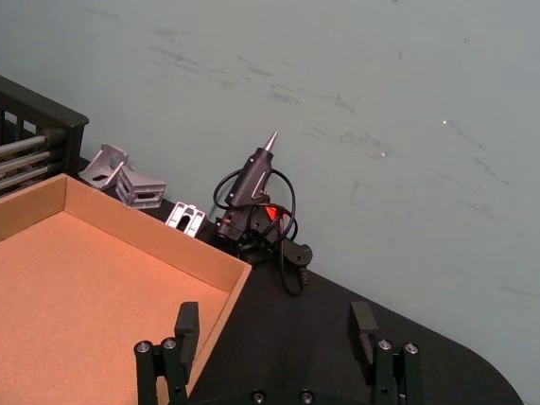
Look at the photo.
Input: Which one is closer to the lens, the point at column 362, row 346 or the point at column 194, row 149, in this image?
Output: point at column 362, row 346
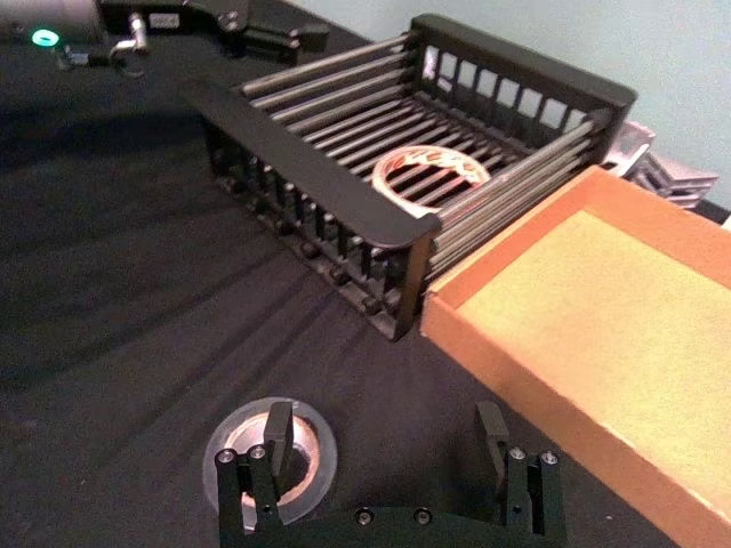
Input: Which one is closer to the lens, the silver tape near column 319, row 437 or the point at column 648, row 389, in this image?
Output: silver tape near column 319, row 437
